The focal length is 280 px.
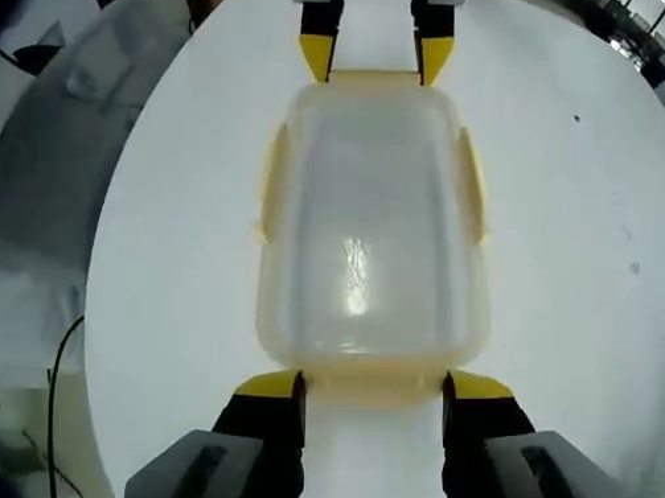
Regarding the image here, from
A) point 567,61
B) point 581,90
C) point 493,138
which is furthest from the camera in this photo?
point 567,61

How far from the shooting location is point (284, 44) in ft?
0.95

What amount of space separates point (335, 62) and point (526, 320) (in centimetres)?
32.2

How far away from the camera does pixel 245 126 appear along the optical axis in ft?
0.81

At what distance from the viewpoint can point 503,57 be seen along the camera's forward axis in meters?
0.27

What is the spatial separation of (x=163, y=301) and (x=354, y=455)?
0.620ft

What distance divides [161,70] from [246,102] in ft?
0.74

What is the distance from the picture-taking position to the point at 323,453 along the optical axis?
0.16m

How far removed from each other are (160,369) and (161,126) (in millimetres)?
258

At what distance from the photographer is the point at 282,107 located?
0.821ft

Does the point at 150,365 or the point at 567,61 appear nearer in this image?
the point at 150,365

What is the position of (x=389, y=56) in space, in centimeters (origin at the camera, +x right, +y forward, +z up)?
(5.9, 26.9, 22.8)

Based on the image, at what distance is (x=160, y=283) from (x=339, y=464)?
0.650 feet

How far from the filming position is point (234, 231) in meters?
0.21

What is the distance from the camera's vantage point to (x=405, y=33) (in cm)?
28.7

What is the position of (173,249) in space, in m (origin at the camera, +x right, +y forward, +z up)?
(-0.137, 0.214, 0.000)

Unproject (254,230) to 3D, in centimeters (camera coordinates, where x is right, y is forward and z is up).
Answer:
(-6.1, 21.2, 1.4)

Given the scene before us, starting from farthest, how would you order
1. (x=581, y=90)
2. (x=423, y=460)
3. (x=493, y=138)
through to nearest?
(x=581, y=90), (x=493, y=138), (x=423, y=460)

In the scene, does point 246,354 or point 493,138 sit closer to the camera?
point 246,354

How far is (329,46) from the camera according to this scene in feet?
0.44

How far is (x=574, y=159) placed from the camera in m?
0.21

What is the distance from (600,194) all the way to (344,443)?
0.35m
